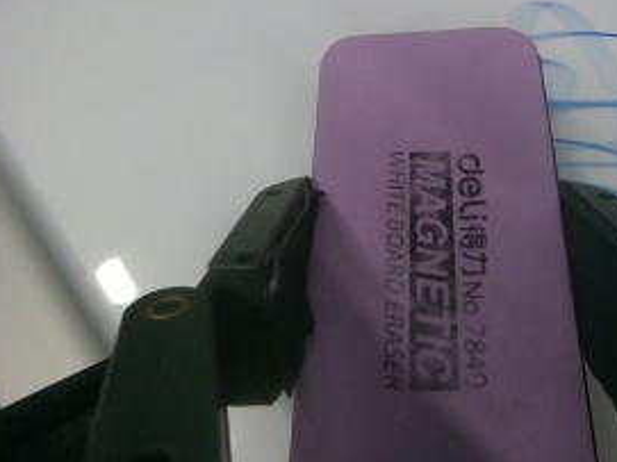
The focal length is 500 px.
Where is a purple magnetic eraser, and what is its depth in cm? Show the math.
Position in the image: (440, 381)
Edges: (313, 246), (563, 246)
Size in pixels = 563 − 313 = 250 px
Real size ≈ 4.2 cm
Depth = focal length × real size / size in pixels = 500 × 4.2 / 250 = 8.4 cm
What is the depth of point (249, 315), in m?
0.069
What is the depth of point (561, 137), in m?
0.134
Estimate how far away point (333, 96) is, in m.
0.096
